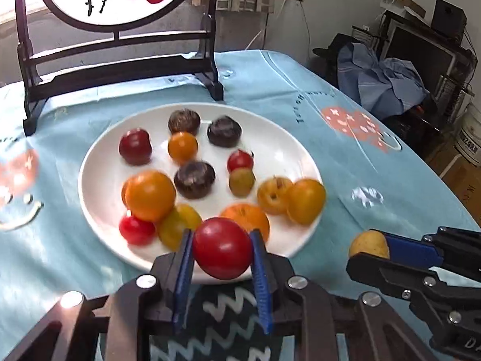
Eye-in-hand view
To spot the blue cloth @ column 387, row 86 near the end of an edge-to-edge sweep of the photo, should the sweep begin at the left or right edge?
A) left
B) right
A)
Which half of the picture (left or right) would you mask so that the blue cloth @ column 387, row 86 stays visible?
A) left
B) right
A)
